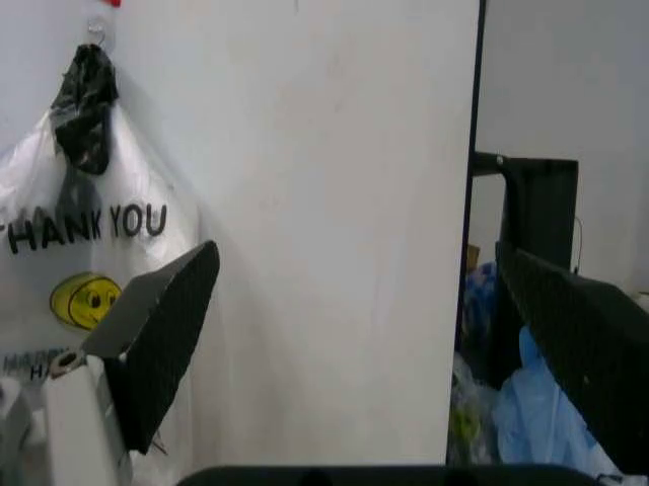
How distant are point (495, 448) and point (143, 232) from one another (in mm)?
660

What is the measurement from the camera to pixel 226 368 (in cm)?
47.4

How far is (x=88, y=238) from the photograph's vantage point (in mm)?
435

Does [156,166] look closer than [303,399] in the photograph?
Yes

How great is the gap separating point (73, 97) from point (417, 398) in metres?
0.557

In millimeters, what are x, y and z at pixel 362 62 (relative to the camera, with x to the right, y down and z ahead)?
(55, -184, 443)

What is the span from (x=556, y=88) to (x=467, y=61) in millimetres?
1713

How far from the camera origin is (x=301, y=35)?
438mm

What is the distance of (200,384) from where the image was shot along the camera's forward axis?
1.544 feet

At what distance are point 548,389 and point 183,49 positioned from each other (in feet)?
2.376

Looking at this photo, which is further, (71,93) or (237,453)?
(237,453)

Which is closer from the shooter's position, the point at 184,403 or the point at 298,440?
the point at 184,403

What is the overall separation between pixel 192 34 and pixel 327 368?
0.390 m

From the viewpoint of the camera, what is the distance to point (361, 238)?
0.466 m

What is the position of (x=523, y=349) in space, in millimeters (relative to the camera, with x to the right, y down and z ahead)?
(423, 166, 685)

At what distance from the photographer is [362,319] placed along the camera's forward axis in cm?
47.6

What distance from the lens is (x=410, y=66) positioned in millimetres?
445

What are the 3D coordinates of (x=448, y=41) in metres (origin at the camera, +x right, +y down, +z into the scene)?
(0.172, -0.206, 0.443)

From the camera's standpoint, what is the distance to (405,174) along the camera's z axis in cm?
45.9

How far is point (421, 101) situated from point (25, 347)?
584 millimetres

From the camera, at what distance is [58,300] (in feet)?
1.432
